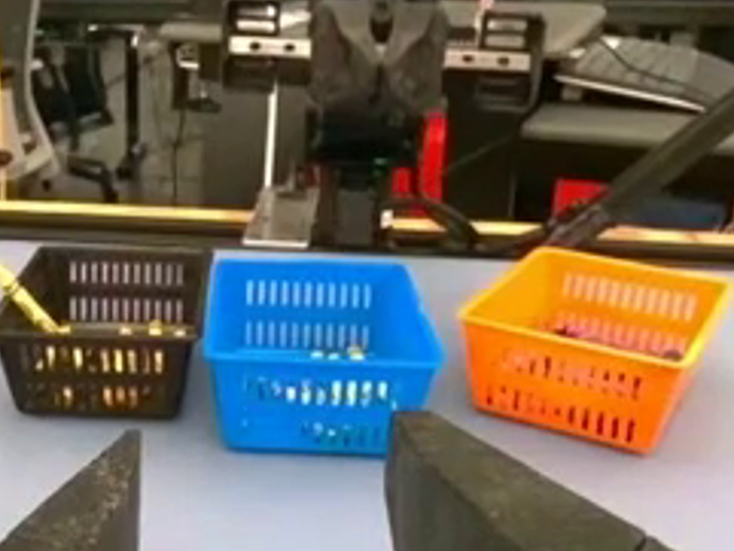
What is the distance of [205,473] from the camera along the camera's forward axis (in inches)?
18.32

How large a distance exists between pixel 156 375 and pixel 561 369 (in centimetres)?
20.1

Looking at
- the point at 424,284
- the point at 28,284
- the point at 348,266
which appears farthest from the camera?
the point at 424,284

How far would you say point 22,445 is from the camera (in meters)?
0.471

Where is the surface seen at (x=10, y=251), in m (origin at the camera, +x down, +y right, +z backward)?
(-0.019, -0.278, -0.738)

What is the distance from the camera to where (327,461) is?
0.487 m

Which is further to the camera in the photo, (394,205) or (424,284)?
(394,205)

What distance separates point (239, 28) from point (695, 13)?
11.322ft

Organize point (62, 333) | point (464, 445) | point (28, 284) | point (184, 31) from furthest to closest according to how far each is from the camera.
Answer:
point (184, 31)
point (28, 284)
point (62, 333)
point (464, 445)

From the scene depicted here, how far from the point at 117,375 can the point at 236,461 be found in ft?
0.250

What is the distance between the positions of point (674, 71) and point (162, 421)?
35.69 inches

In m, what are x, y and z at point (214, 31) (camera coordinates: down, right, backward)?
(-0.291, -0.184, -1.171)

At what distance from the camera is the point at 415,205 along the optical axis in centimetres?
82.1

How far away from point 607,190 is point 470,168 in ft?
1.217

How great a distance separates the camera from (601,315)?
0.645 m

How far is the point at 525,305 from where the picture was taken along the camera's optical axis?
62.5cm

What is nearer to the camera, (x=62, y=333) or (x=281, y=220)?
(x=62, y=333)

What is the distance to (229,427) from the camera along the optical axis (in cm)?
47.7

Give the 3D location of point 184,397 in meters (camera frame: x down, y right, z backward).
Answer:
(0.067, -0.101, -0.535)

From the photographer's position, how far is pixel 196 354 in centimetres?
58.7

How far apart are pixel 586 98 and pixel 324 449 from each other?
0.815 m

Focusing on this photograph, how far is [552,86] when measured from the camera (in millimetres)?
1186
